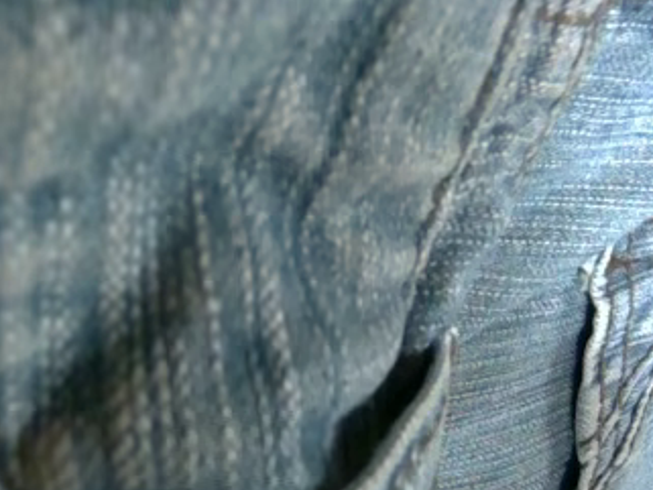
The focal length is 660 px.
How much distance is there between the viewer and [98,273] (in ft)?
0.21

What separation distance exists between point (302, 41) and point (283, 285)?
0.03 meters

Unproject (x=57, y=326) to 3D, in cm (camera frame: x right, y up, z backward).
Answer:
(-2.6, -0.8, -6.3)

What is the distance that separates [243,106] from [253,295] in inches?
0.77

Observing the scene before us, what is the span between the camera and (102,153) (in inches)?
2.38

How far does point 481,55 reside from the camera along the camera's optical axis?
88 millimetres

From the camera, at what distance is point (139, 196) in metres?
0.06

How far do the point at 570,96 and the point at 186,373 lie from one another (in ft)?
0.24

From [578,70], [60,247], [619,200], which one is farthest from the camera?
[619,200]

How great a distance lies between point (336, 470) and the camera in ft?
0.25

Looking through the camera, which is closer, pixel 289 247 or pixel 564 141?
pixel 289 247

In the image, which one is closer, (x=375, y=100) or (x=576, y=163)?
(x=375, y=100)

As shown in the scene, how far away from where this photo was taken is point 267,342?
0.229 ft

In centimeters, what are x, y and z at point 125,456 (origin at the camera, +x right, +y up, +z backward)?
(-2.1, -2.2, -6.6)

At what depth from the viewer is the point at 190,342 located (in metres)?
0.07

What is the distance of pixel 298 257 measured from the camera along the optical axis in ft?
0.24

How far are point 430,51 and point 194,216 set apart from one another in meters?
0.04

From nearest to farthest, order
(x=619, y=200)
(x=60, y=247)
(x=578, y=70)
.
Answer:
(x=60, y=247) < (x=578, y=70) < (x=619, y=200)

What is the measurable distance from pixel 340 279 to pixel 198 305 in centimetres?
1.9

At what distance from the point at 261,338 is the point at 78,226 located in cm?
2.2

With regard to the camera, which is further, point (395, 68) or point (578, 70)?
point (578, 70)

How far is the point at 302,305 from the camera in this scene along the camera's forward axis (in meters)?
0.07

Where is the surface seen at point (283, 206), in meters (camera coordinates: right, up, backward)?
(-0.005, 0.004, -0.072)
